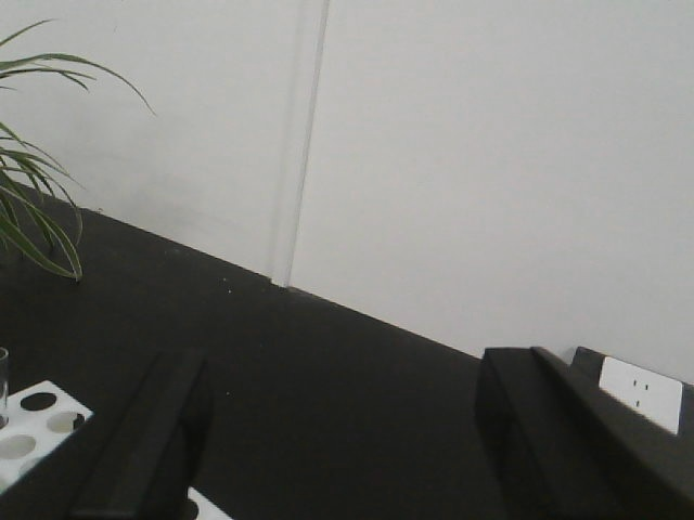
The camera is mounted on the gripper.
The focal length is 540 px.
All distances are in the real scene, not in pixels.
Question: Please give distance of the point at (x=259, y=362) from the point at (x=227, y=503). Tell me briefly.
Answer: Estimated: 20.6 cm.

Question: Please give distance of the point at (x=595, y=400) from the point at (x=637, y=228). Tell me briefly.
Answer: Estimated: 59.9 cm.

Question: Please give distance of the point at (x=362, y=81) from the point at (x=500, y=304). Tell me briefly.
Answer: Estimated: 34.6 cm.

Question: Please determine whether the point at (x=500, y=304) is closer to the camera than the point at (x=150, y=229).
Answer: yes

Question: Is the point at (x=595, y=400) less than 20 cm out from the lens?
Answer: yes

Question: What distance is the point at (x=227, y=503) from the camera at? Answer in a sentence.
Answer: It's 44.2 cm away.

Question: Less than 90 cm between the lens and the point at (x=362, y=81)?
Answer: yes

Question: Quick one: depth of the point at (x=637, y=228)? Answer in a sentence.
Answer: I'd say 61.3 cm.

